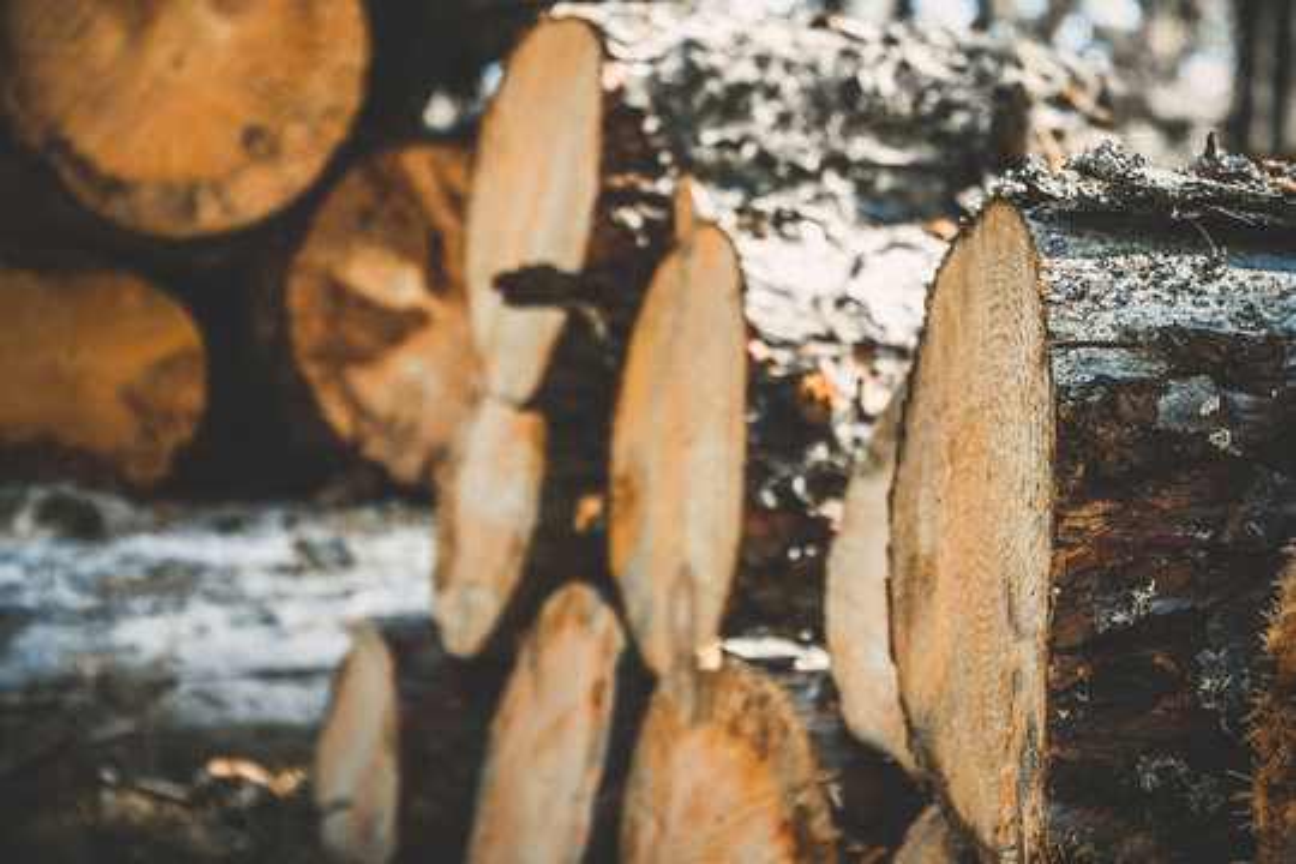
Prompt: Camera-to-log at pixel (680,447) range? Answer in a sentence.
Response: I'd say 101.8 cm.

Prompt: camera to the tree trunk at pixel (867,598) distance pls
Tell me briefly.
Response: About 86.9 cm.

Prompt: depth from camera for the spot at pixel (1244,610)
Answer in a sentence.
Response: The depth is 69.2 cm.

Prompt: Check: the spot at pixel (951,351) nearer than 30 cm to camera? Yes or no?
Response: No.

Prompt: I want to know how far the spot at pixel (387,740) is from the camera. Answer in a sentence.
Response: It's 123.8 cm away.

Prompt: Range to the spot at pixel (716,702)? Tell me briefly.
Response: Roughly 92.8 cm.

